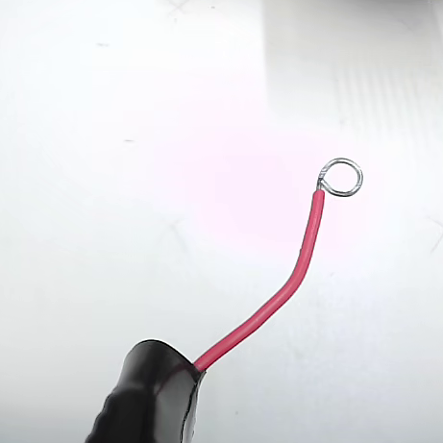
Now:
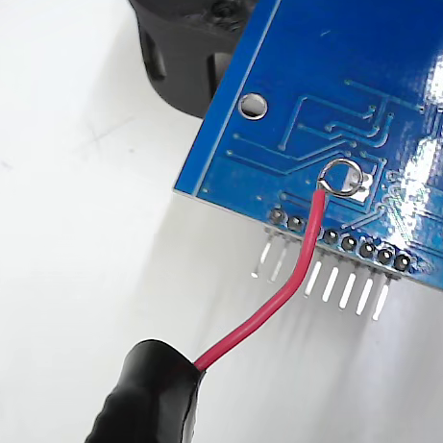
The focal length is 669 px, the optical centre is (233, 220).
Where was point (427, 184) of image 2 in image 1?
out of view
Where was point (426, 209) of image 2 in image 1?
out of view
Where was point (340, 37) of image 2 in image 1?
out of view
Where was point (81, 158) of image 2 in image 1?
[169, 21]
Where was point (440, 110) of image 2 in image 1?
out of view
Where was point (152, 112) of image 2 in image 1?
out of view
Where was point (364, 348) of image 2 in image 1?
out of view
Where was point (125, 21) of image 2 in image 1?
out of view
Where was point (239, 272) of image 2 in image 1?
[341, 62]
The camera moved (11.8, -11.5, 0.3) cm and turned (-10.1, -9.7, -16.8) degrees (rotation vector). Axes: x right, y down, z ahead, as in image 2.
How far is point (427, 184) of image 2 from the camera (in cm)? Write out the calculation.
In image 1: out of view, so can't triangulate
Depth by eye ≈ 17.9 cm
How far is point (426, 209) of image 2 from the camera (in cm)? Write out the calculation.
In image 1: out of view, so can't triangulate
Depth by eye ≈ 17.7 cm
